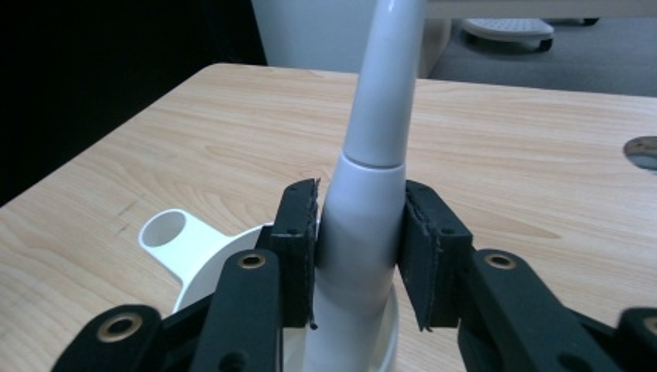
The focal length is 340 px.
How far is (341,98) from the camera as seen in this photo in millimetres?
387

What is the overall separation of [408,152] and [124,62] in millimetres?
942

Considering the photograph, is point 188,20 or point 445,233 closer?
point 445,233

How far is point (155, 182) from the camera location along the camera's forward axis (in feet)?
1.089

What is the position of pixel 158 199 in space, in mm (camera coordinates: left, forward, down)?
(158, 313, 13)

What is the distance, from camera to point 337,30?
113.5 centimetres

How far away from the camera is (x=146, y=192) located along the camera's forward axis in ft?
1.058

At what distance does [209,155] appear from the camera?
34.9 centimetres

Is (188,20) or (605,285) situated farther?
(188,20)

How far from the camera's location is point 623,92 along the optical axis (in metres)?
1.252

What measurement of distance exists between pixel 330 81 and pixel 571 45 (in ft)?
5.527

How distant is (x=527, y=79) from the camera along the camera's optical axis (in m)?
1.419

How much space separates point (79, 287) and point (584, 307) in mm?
338

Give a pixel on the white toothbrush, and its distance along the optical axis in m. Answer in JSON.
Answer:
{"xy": [372, 172], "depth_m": 0.082}

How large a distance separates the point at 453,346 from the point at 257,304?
0.532 feet

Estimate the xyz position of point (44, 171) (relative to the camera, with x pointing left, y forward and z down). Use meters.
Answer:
(0.689, 0.812, -0.035)

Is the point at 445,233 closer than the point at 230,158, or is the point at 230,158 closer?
the point at 445,233

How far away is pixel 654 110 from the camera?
28.7 cm
